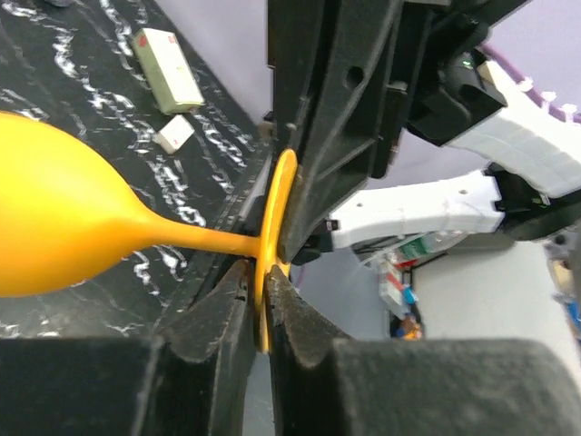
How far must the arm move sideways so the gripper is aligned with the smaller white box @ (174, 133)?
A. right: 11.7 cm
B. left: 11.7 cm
B. left: 11.7 cm
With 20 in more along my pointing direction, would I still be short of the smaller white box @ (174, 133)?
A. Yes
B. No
B. No
